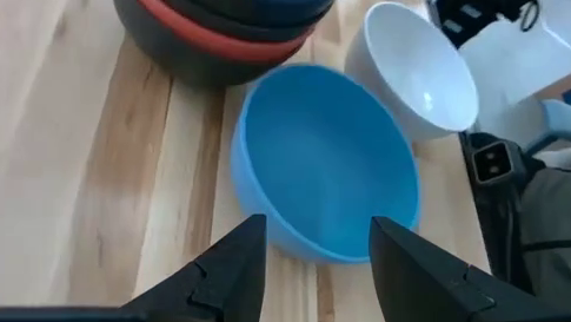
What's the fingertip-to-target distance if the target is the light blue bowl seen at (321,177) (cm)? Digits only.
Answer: 21.4
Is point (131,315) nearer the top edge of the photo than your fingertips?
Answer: no
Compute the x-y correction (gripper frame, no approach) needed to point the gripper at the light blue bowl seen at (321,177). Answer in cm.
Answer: 1.6 to the right, then 6.2 down
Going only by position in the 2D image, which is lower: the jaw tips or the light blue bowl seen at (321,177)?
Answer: the jaw tips
